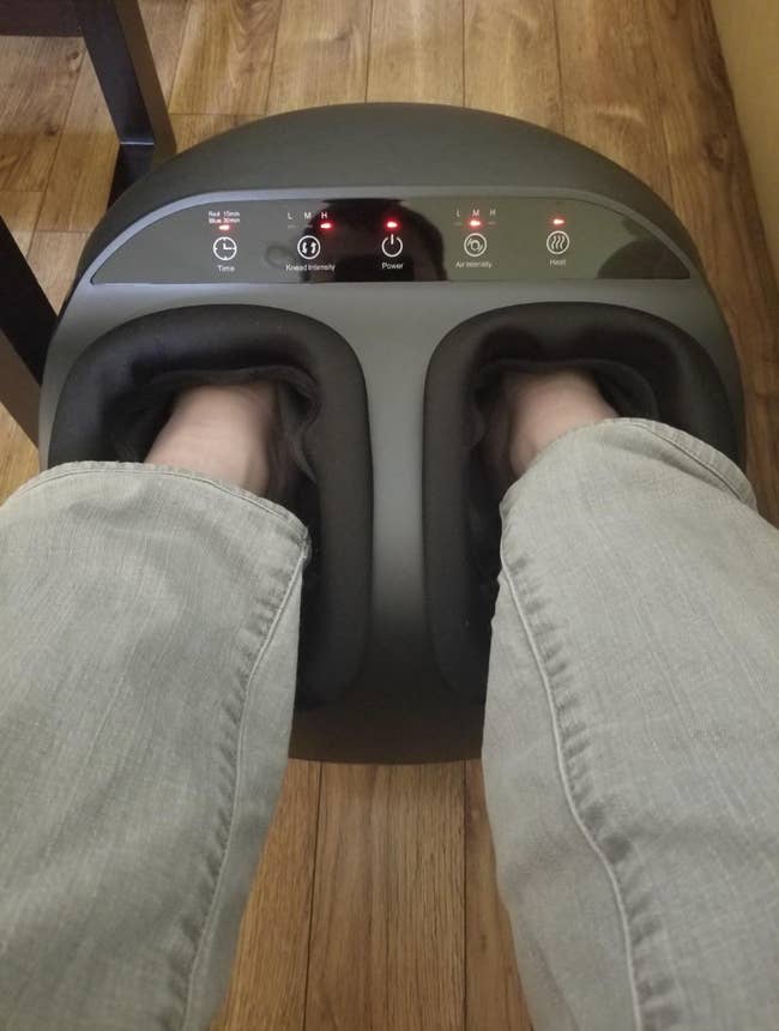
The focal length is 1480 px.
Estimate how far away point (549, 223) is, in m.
0.886
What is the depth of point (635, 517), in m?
0.731
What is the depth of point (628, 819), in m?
0.639
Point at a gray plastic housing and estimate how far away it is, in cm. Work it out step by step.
Location: (390, 339)
Opposite edges: (385, 104), (394, 757)
Size in the image = √((394 - 385)² + (757 - 104)²) = 653 px
True size ≈ 38.6 cm
Depth = focal length · true size / size in the image = 1480 · 38.6 / 653 = 87.5 cm
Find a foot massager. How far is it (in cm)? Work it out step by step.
Location: (385, 363)
Opposite edges: (351, 757), (414, 104)
Size in the image = √((414 - 351)² + (757 - 104)²) = 656 px
True size ≈ 38.5 cm
Depth = focal length · true size / size in the image = 1480 · 38.5 / 656 = 86.9 cm
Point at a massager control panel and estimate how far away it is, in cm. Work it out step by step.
Location: (390, 243)
Opposite edges: (92, 277), (663, 243)
Size in the image = √((663 - 92)² + (277 - 243)²) = 572 px
True size ≈ 34.1 cm
Depth = focal length · true size / size in the image = 1480 · 34.1 / 572 = 88.2 cm
